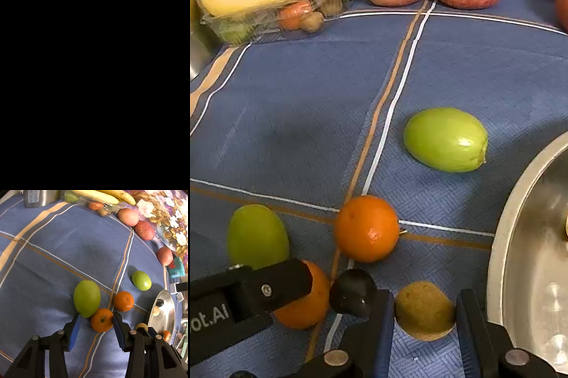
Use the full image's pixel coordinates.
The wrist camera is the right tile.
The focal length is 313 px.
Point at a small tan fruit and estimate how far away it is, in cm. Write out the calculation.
Location: (425, 310)
Edge pixels: (400, 289), (446, 335)
Apparent size = √((446 - 400)² + (335 - 289)²) = 65 px
Actual size ≈ 2.7 cm
Depth = focal length × actual size / apparent size = 313 × 2.7 / 65 = 13.0 cm
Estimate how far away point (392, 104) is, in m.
0.219
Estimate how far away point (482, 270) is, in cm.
17.0
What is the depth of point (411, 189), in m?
0.192
